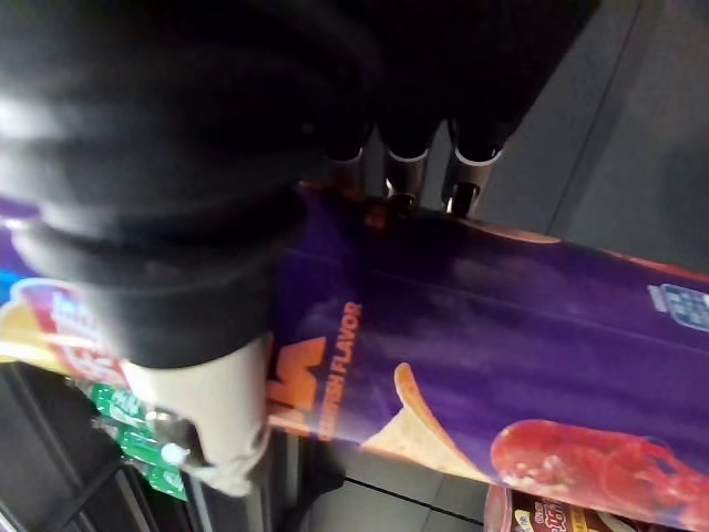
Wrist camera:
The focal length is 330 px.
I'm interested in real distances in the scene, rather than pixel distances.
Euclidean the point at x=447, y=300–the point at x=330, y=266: 0.030 meters
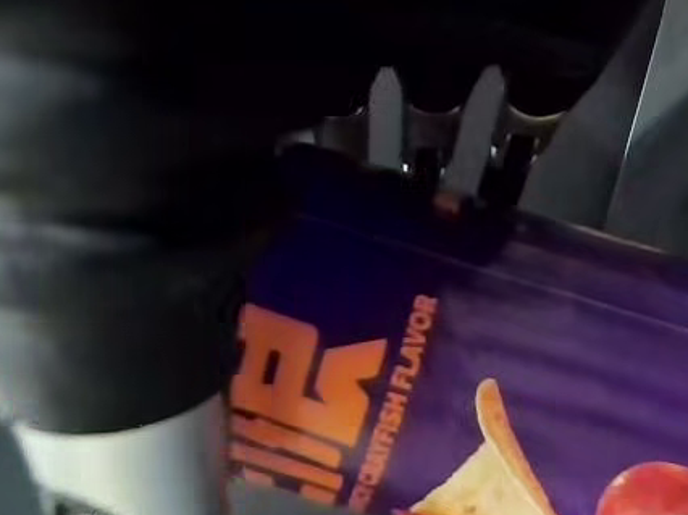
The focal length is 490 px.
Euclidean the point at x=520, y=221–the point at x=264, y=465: 0.062 meters
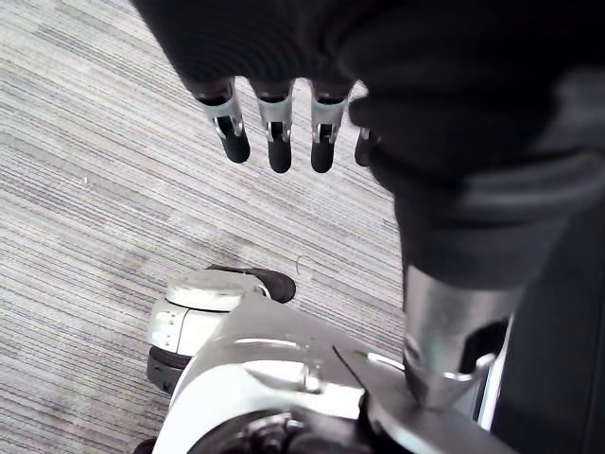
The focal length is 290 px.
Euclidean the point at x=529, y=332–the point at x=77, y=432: 0.787 meters
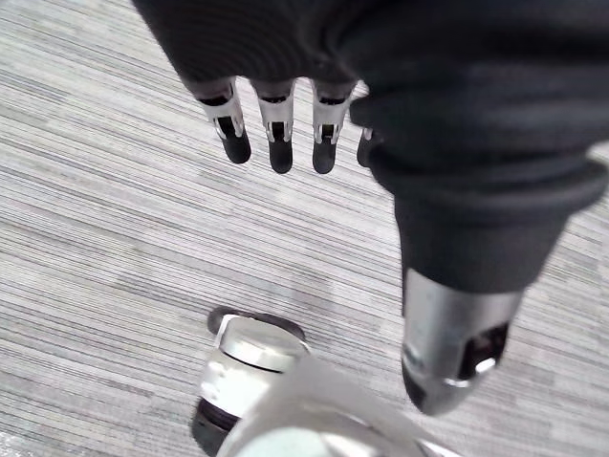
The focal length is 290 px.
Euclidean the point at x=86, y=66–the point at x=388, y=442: 0.781 meters
